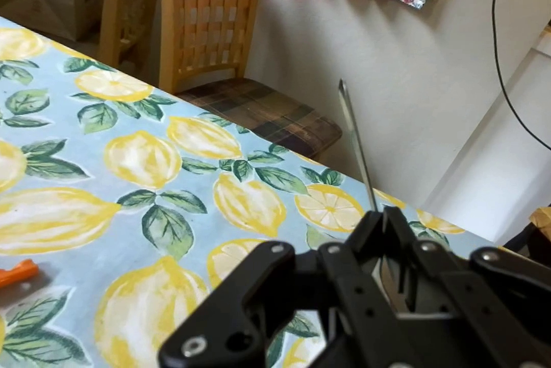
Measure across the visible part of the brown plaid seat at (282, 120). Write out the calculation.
True size ≈ 44.4 cm
Edges: (207, 84), (332, 144)
Size in the image = √((332 − 207)² + (144 − 84)²) = 139 px
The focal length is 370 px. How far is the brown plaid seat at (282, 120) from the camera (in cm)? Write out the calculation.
Depth = focal length × true size ÷ size in the image = 370 × 44.4 ÷ 139 = 118.2 cm
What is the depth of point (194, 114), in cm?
44.6
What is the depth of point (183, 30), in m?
1.009
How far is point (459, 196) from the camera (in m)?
1.521
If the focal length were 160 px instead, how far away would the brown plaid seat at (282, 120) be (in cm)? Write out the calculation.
Depth = focal length × true size ÷ size in the image = 160 × 44.4 ÷ 139 = 51.1 cm
